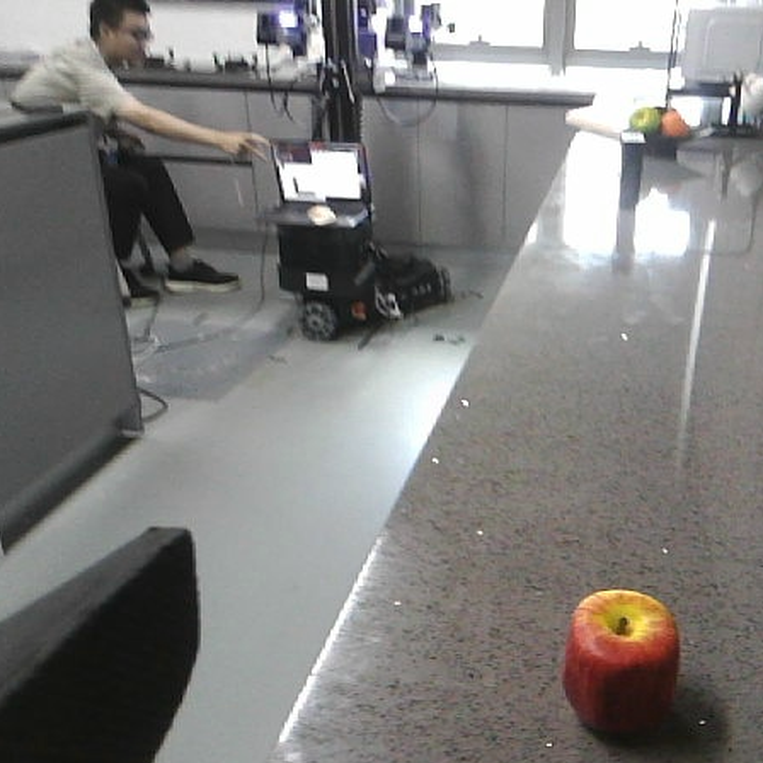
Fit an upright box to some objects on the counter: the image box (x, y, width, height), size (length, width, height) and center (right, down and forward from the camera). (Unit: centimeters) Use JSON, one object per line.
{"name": "red apple", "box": [562, 589, 118, 145], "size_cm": [5.9, 5.5, 6.4], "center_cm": [13.3, 16.4, 45.5]}

